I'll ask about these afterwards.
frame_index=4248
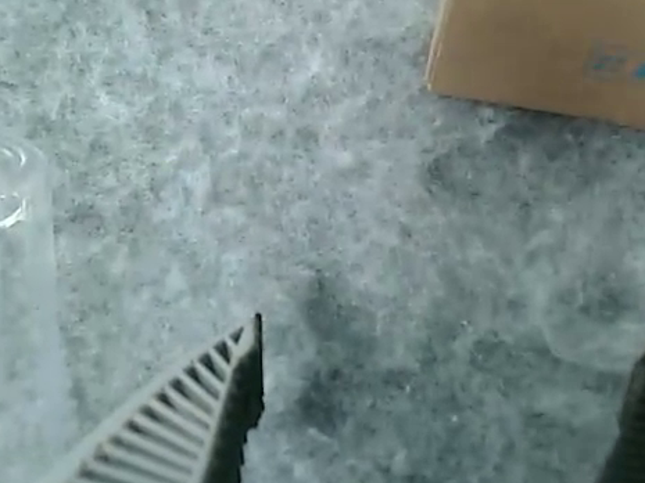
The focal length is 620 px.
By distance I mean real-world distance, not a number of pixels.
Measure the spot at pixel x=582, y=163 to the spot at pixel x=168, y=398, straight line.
0.107 m.
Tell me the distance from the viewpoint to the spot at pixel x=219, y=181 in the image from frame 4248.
0.156 m.
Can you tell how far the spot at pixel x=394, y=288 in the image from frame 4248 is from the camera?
0.146 m.
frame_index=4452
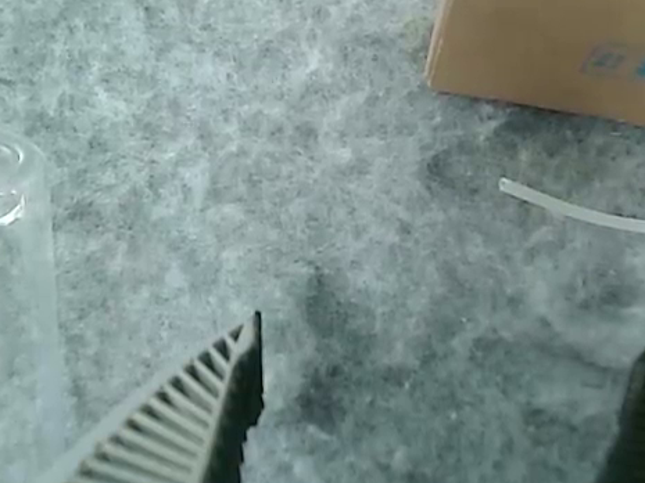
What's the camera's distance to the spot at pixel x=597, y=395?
0.137 m.
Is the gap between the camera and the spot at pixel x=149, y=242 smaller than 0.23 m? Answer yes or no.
Yes.
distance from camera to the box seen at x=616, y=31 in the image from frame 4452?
0.115 m.
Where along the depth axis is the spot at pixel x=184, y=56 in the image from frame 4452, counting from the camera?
0.165 m.
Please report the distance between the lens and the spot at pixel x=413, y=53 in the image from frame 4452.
0.159 m.
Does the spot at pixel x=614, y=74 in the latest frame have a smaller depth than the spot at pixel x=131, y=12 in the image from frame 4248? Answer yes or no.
Yes.
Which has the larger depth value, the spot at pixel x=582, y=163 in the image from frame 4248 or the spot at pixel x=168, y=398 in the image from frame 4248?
The spot at pixel x=582, y=163 in the image from frame 4248.
